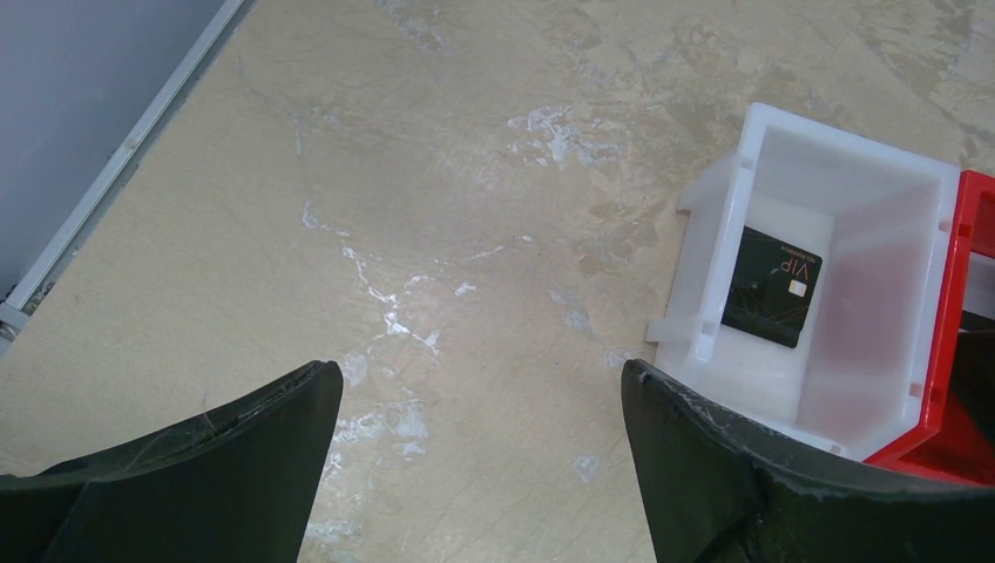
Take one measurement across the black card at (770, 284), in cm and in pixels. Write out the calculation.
Physical size ≈ 6.4 cm
Edges: (754, 334), (785, 243)
Size in the image = sqrt((785 - 754)^2 + (334 - 243)^2) = 96 px
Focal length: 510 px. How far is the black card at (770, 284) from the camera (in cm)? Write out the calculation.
Depth = focal length * physical size / size in the image = 510 * 6.4 / 96 = 34.0 cm
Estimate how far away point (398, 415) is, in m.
0.306
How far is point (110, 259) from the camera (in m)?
0.306
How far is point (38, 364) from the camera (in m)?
0.296
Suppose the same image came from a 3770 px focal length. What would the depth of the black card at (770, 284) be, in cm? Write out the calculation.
Depth = focal length * physical size / size in the image = 3770 * 6.4 / 96 = 251.3 cm
